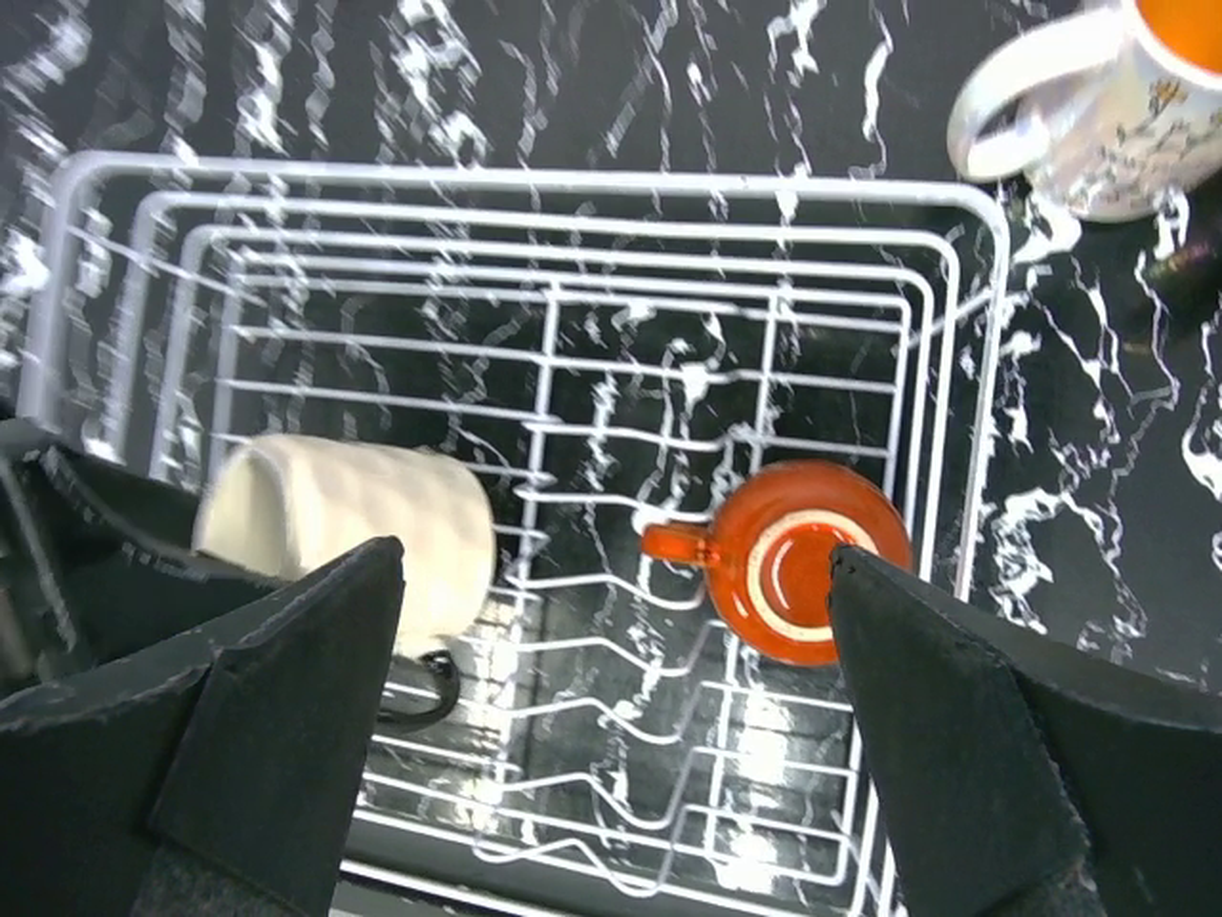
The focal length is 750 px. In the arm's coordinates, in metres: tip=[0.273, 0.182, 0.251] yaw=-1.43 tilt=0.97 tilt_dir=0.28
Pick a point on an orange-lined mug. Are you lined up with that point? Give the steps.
Orange-lined mug: at (770, 539)
Spot straight below the gripper: (696, 548)
Error right in the image: about 0.029 m
Error up in the image: about 0.003 m
Image right, in the arm's axes = (cos(yaw), sin(yaw)) = (cos(-1.43), sin(-1.43)) = (0.140, -0.990)
Image up, in the arm's axes = (-sin(yaw), cos(yaw)) = (0.990, 0.140)
Move = error right * image right + error up * image up = 0.029 * (0.140, -0.990) + 0.003 * (0.990, 0.140) = (0.007, -0.028) m
Target = tip + move = (0.273, 0.182) + (0.007, -0.028) = (0.280, 0.154) m
Distance to move = sqrt(0.007^2 + (-0.028)^2) = 0.029 m
Lined up (within 0.02 m)? 0.029 >= 0.02, so no
